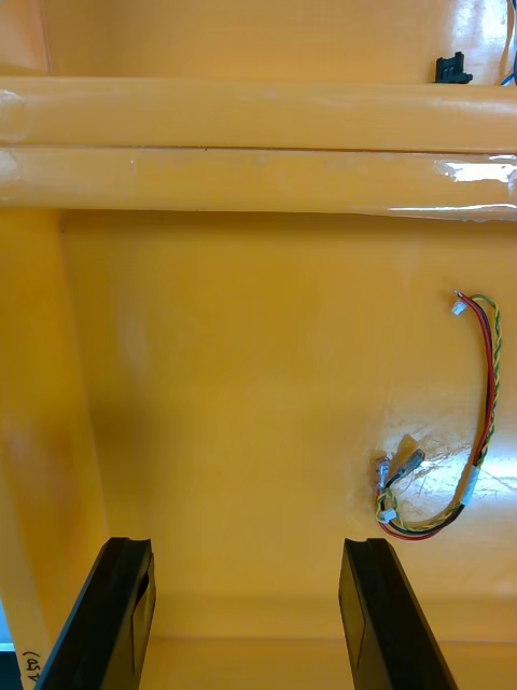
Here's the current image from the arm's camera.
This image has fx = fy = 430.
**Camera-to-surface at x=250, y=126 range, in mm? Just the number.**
105

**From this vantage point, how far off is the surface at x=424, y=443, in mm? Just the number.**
216

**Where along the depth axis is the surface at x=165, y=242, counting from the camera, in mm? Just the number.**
178

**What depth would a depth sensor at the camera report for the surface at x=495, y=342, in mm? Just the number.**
195

